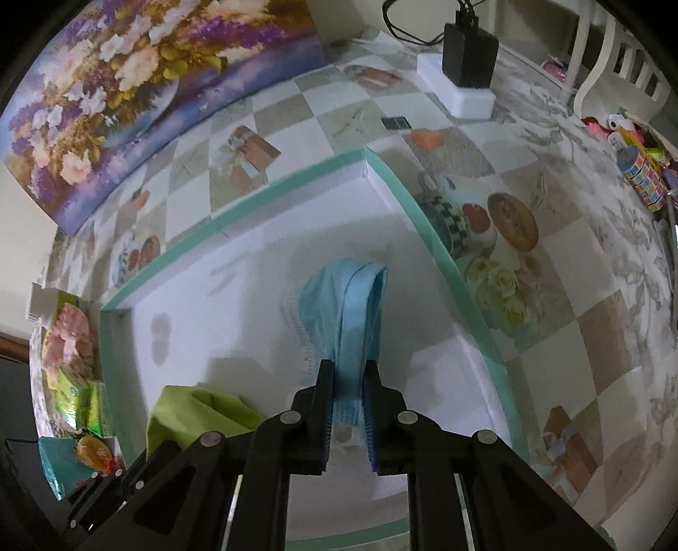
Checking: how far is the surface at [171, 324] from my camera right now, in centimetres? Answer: Roughly 18.4 centimetres.
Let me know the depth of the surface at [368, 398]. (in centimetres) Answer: 9.1 centimetres from the camera.
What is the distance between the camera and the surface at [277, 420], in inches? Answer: 3.0 inches or so.
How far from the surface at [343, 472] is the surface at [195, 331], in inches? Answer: It's about 5.8 inches.
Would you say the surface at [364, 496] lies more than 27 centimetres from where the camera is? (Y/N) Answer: N.
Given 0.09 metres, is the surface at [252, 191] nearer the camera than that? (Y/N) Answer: N.
